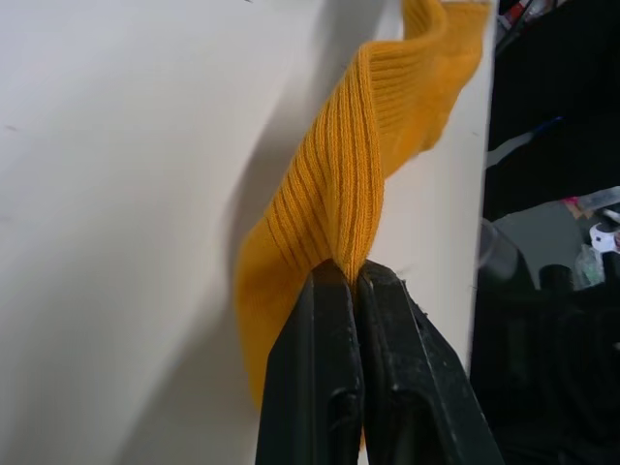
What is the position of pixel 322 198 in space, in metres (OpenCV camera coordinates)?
(0.003, -0.009, 0.097)

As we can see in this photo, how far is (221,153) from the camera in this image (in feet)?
0.48

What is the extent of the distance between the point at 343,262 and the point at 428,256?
0.333 feet

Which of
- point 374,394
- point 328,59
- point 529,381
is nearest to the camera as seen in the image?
point 374,394

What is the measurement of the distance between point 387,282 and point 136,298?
0.07m

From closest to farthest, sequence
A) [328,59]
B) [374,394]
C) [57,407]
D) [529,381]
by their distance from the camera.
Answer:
1. [374,394]
2. [57,407]
3. [328,59]
4. [529,381]

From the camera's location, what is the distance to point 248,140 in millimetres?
154

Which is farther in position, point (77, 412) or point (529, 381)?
point (529, 381)

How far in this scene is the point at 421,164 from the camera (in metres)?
0.21

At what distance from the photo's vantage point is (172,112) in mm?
143

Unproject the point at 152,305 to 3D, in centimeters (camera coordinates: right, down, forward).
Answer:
(-4.5, 2.1, 11.0)

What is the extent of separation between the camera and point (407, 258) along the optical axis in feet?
0.56

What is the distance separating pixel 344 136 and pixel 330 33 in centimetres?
15.5

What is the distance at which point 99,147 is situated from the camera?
0.12 m

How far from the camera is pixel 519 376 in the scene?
27.0 cm

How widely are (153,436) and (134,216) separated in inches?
2.48

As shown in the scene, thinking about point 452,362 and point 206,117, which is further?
point 206,117

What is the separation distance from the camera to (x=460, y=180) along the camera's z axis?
0.22 metres

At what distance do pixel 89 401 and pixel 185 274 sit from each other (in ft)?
0.14

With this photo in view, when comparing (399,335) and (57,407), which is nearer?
(399,335)

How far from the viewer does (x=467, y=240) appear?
0.20m

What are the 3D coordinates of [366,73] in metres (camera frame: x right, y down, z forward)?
(0.015, -0.043, 0.102)
